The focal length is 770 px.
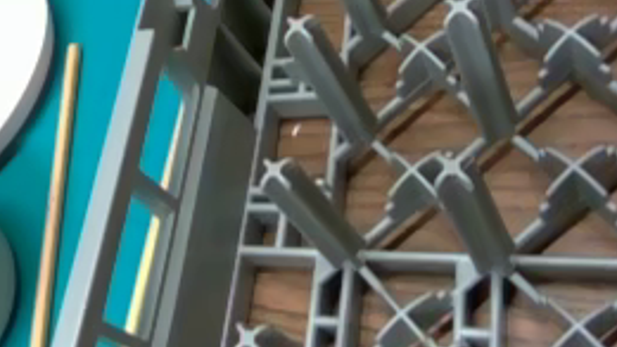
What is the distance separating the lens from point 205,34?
0.309 m

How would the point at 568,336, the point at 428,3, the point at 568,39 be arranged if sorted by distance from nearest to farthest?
the point at 568,336 < the point at 568,39 < the point at 428,3

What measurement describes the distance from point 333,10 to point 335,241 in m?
0.135

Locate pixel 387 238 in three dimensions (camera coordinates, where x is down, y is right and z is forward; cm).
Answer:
(2.5, 2.9, 31.2)

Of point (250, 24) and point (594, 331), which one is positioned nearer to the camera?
point (594, 331)

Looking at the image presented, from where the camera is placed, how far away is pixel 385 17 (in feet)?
1.130

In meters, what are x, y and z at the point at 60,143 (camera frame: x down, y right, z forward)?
(-0.015, -0.132, 0.395)

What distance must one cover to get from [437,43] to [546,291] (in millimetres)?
103

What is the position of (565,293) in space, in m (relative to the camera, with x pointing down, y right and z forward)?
(0.040, 0.085, 0.284)

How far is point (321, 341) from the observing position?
300 millimetres

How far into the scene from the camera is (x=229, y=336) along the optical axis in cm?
30.8

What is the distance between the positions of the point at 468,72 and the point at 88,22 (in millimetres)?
258

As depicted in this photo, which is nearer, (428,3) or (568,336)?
(568,336)

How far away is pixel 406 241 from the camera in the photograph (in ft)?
1.013

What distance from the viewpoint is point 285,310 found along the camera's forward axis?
1.033ft

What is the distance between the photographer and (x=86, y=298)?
23.2 centimetres

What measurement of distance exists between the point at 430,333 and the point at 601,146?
8.7 cm

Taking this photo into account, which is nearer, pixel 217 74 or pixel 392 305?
pixel 392 305

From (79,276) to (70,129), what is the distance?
0.600 feet

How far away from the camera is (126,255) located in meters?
0.355

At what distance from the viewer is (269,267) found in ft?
1.068

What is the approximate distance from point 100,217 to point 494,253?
0.130 m

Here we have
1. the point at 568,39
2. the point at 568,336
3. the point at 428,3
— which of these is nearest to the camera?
the point at 568,336
